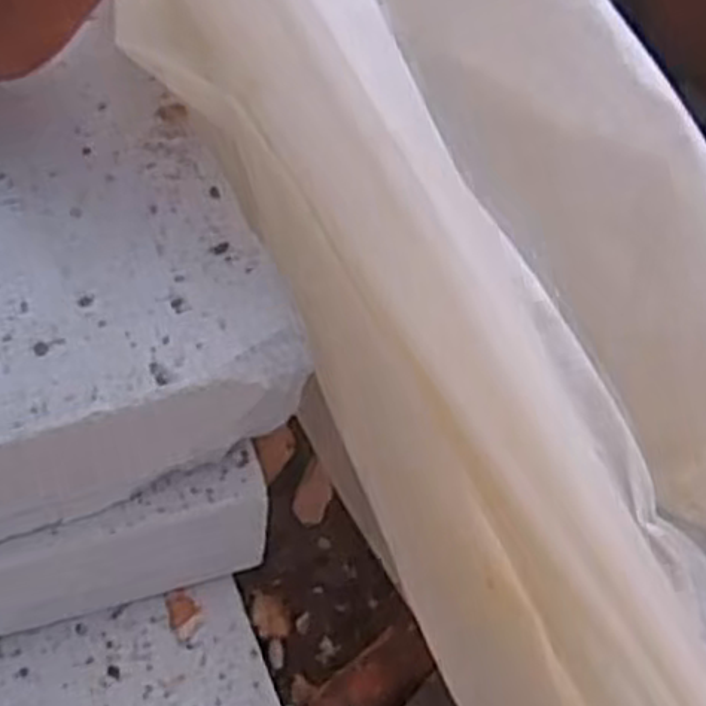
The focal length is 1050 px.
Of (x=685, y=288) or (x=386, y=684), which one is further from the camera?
(x=685, y=288)

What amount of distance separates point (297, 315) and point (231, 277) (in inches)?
1.38

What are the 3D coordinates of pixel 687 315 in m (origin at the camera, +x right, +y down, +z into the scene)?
(0.199, -0.021, 0.637)

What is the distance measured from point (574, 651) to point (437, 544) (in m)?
0.07

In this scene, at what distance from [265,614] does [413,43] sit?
367 millimetres

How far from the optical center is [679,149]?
23.93 inches

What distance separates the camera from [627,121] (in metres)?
0.64

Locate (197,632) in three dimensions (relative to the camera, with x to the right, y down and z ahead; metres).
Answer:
(-0.080, 0.143, 0.525)

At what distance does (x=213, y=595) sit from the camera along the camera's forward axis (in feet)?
1.76

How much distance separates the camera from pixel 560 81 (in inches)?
26.43

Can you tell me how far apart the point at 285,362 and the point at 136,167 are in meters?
0.13

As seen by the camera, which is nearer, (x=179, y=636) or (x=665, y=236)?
(x=179, y=636)

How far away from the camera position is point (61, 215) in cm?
48.9

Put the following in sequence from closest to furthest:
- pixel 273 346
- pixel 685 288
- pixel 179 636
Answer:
1. pixel 273 346
2. pixel 179 636
3. pixel 685 288

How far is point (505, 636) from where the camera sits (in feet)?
1.43

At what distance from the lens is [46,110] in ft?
1.73

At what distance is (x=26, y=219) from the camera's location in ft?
1.59

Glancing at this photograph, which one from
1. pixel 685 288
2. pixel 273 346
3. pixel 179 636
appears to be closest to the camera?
pixel 273 346

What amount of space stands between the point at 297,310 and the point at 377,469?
0.08 metres

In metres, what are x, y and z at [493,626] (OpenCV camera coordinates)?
(0.060, 0.117, 0.438)

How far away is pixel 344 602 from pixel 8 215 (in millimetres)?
264

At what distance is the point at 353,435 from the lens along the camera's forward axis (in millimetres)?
460
